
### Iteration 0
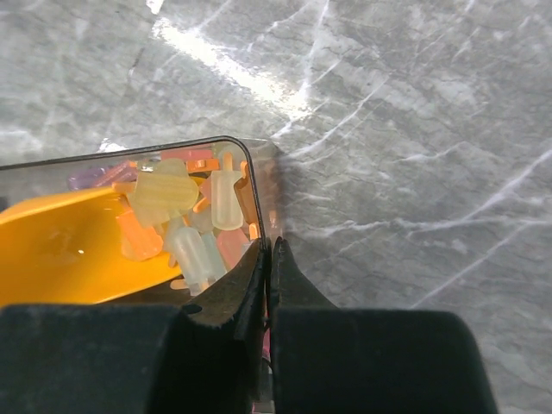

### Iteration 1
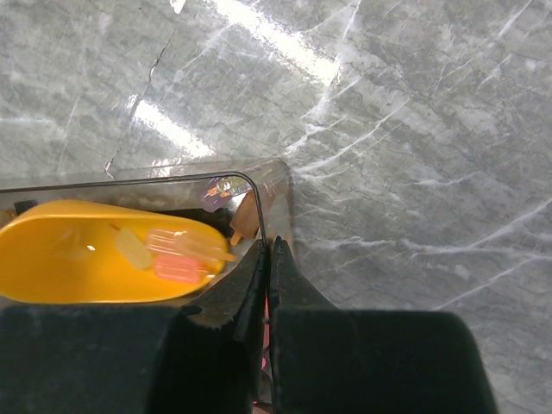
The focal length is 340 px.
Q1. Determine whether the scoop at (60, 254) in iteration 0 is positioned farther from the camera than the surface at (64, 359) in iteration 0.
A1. Yes

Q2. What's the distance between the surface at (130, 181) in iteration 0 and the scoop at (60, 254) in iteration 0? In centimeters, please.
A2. About 5.3 cm

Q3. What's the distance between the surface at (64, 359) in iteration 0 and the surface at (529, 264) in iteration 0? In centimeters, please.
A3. About 19.5 cm

